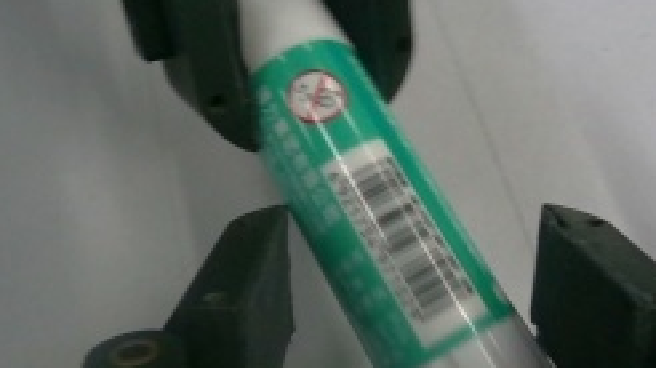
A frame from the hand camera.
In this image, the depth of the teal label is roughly 3.5 inches.
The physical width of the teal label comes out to 0.9 inches.
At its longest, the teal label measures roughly 2.2 inches.
